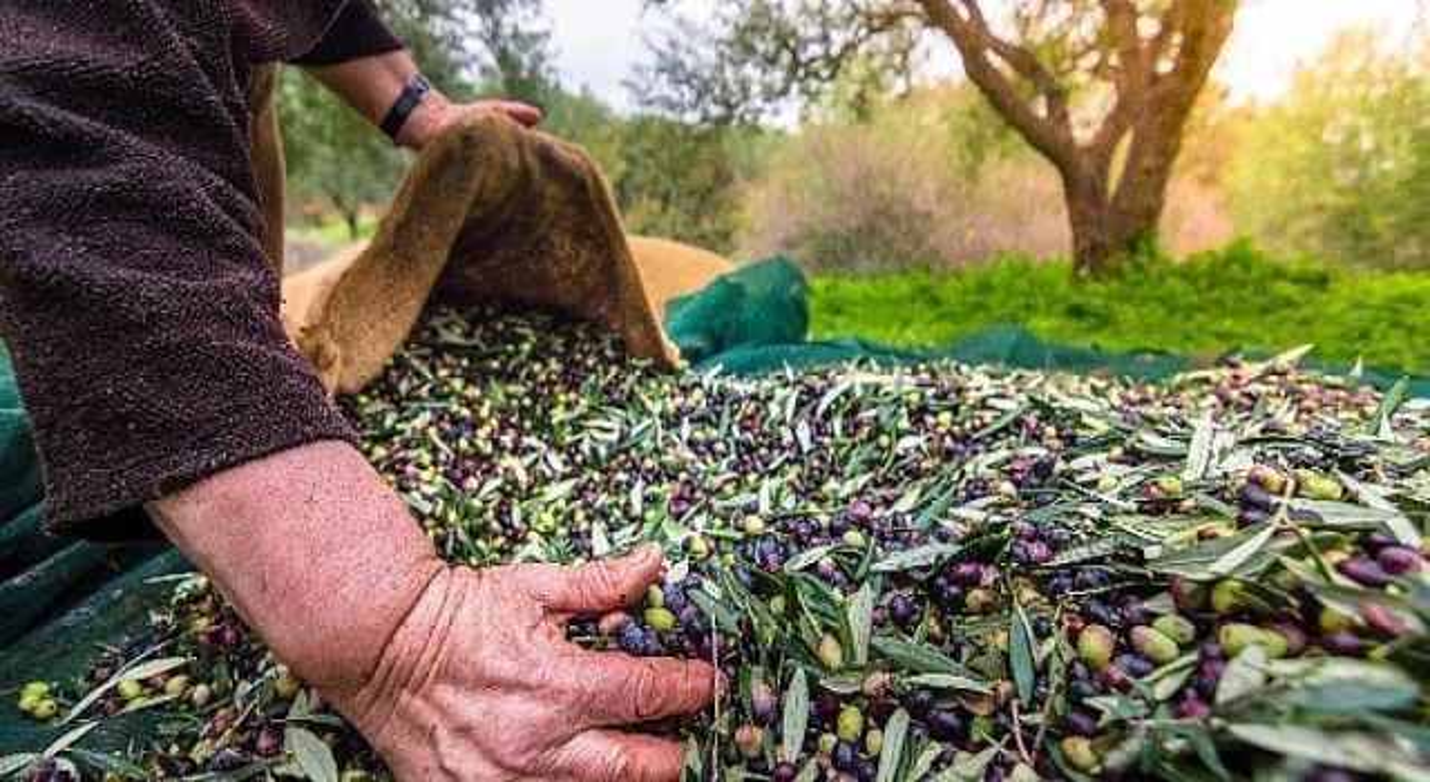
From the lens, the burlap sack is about 1.52 metres away.
